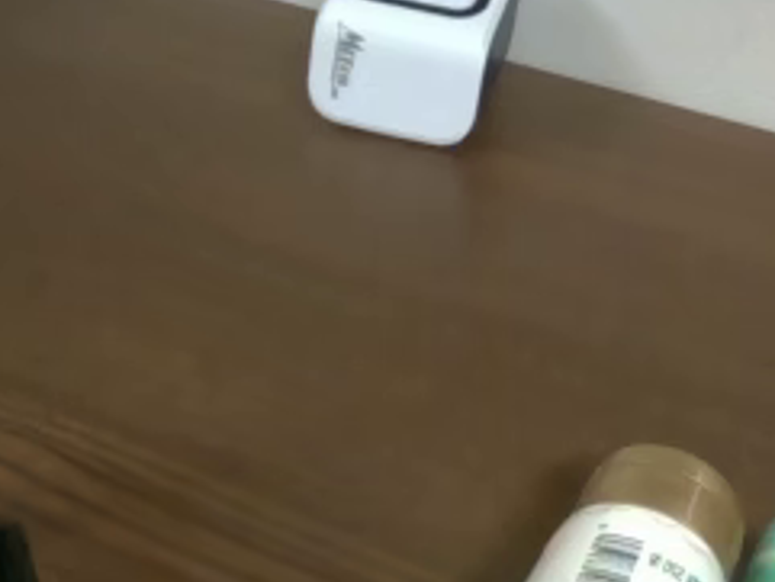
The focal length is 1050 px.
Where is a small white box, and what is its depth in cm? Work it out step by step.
Pixel: (419, 4)
Edges: (325, 0), (506, 46)
Size in pixels = sqrt((506 - 325)^2 + (46 - 0)^2) = 187 px
Actual size ≈ 9.6 cm
Distance = focal length * actual size / size in pixels = 1050 * 9.6 / 187 = 53.9 cm
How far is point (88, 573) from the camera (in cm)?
29.2
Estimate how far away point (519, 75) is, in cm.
65.3
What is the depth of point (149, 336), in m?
0.384
